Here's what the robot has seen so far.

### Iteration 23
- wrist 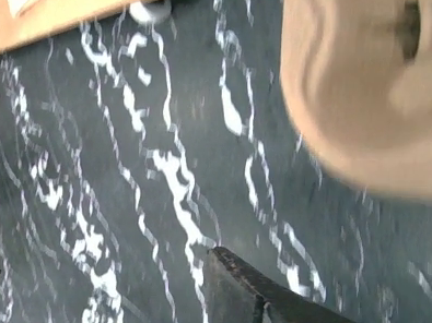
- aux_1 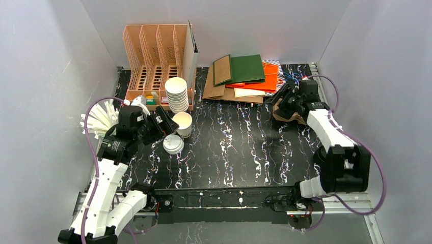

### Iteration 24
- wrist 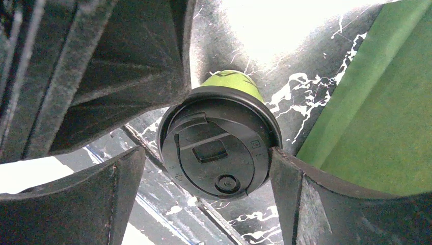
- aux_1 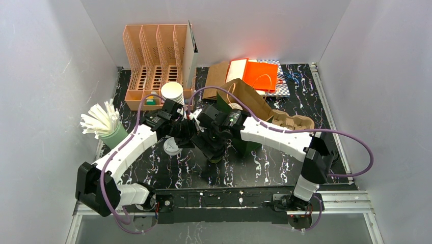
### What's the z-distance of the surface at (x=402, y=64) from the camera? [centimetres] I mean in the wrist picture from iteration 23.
Approximately 18.7 cm.

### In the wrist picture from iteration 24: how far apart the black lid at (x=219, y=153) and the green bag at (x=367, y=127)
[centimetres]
Approximately 13.2 cm.

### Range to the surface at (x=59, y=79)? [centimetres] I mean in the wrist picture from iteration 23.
That's 34.0 cm.

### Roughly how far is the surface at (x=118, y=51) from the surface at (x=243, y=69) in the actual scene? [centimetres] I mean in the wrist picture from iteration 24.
Approximately 20.0 cm.

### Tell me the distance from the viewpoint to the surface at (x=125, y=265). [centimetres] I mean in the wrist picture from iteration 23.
34.5 cm, roughly.

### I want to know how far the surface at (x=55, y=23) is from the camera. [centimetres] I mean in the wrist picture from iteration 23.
The camera is 27.6 cm from the surface at (x=55, y=23).

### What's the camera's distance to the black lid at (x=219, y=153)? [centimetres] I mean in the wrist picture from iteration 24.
I'd estimate 14.3 cm.

